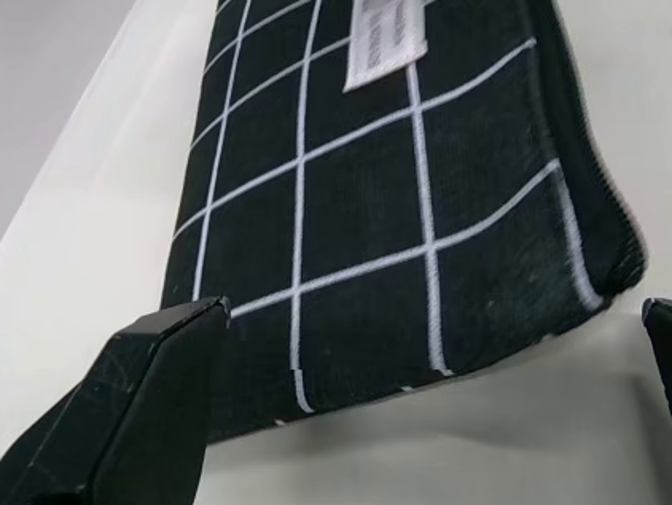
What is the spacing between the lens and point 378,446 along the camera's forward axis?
127 mm

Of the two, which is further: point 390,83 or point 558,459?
point 390,83

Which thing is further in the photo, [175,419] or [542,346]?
[542,346]

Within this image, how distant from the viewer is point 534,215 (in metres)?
0.114

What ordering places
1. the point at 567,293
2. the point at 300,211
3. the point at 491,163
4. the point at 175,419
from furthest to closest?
1. the point at 300,211
2. the point at 491,163
3. the point at 567,293
4. the point at 175,419

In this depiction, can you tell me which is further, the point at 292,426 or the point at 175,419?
the point at 292,426

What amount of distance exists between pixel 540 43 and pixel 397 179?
43mm

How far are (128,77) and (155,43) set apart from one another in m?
0.021

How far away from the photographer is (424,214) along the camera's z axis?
132mm

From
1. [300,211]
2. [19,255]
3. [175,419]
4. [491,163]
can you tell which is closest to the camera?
[175,419]

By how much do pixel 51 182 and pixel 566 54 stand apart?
0.245 meters

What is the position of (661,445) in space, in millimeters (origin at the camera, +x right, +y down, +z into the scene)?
(55, 32, 98)

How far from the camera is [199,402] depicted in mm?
90

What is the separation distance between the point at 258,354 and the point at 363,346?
0.027 metres

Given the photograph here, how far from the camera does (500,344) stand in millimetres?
110

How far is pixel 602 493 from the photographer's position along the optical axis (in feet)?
0.327

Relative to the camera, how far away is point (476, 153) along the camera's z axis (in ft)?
0.431

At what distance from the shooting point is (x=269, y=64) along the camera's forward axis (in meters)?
0.202

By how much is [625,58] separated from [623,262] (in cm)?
6.9

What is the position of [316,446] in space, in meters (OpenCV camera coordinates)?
(-0.004, 0.043, 0.135)

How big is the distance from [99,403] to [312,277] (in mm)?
78

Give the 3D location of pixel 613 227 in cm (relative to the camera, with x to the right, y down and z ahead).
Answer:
(4.8, -0.4, 10.4)

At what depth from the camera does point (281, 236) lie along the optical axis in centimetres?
15.6
